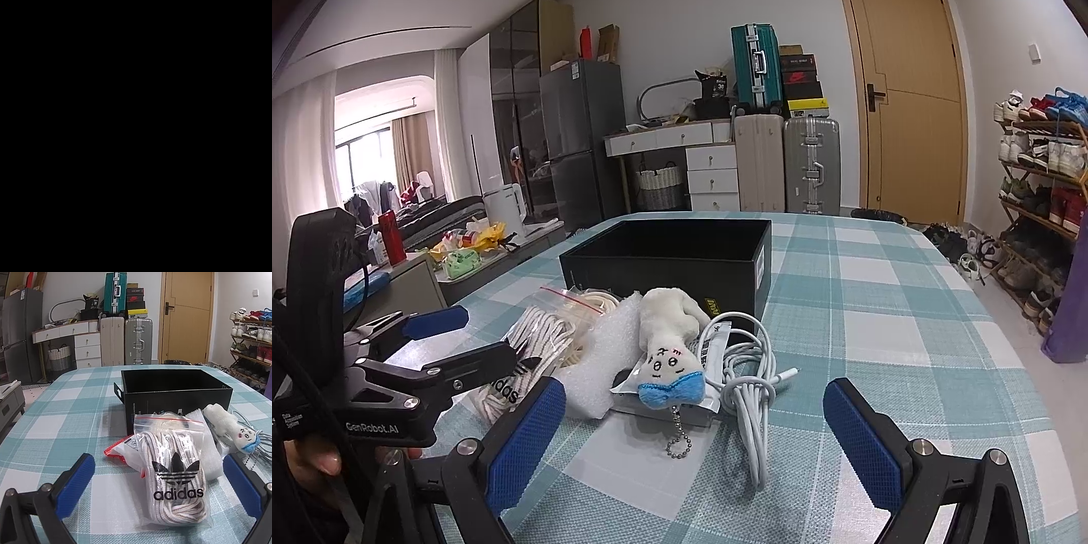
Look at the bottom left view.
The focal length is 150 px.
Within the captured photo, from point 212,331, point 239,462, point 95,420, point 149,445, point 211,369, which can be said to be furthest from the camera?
point 212,331

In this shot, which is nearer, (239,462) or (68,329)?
(239,462)

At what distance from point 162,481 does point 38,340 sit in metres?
2.245

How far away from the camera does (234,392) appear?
392 mm

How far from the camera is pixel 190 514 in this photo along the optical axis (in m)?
0.102

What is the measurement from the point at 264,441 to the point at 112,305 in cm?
199.0

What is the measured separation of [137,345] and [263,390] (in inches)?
61.43

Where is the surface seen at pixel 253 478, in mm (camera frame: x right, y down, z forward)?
(67, 42, 63)

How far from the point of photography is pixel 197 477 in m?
0.121

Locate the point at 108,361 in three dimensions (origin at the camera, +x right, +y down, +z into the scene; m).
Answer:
(-0.368, -0.593, 1.904)

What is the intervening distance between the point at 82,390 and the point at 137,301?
1.834m

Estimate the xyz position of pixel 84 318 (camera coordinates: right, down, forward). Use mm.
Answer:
(-700, -1125, 1643)

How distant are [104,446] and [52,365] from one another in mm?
2049

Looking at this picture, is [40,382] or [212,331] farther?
[212,331]

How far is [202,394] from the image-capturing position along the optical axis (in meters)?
0.215

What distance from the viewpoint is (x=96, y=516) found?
12.3cm

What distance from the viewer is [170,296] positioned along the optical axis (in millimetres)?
1888

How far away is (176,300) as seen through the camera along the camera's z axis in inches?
75.84

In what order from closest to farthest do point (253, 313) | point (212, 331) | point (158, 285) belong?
point (253, 313), point (158, 285), point (212, 331)

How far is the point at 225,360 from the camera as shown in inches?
80.53

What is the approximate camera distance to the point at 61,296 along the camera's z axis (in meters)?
1.662

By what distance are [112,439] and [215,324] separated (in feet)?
9.120

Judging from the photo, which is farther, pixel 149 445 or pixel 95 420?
pixel 95 420
